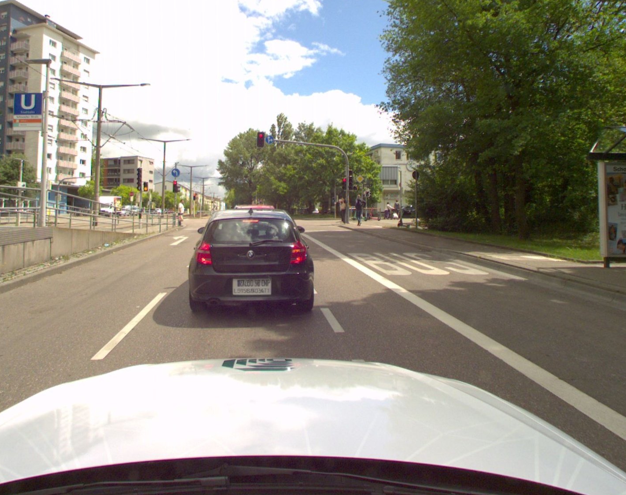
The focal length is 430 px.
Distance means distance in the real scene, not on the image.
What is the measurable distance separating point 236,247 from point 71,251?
7.67 metres

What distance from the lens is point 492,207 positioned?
20.6 metres

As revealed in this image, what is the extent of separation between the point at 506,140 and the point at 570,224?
22.9ft

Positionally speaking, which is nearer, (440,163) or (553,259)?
(553,259)

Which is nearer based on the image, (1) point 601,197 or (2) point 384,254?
(1) point 601,197

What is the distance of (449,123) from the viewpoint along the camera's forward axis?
14761mm

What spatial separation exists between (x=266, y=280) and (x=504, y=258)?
23.8ft

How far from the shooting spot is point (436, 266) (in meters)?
10.6

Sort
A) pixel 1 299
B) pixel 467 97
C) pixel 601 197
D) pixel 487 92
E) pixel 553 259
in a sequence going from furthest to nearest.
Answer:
pixel 467 97 > pixel 487 92 > pixel 553 259 > pixel 601 197 > pixel 1 299

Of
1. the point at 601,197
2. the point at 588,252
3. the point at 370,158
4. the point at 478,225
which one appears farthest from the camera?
the point at 370,158

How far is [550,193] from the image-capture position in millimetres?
21570

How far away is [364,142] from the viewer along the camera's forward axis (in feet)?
190

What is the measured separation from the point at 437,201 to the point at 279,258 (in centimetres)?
1762

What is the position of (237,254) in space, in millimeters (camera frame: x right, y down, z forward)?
(-993, 78, 5379)

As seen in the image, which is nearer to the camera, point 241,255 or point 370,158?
point 241,255

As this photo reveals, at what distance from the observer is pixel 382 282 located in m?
8.29

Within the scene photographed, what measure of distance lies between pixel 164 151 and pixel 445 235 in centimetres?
4127

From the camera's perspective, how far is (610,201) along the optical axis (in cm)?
1001

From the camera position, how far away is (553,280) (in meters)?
8.65

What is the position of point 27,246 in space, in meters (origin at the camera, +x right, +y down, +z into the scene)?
(-6.16, 0.00, 8.47)

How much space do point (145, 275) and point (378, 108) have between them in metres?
11.6

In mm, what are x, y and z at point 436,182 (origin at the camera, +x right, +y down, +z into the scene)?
(5895, -3255, 21831)

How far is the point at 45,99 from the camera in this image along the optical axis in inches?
355
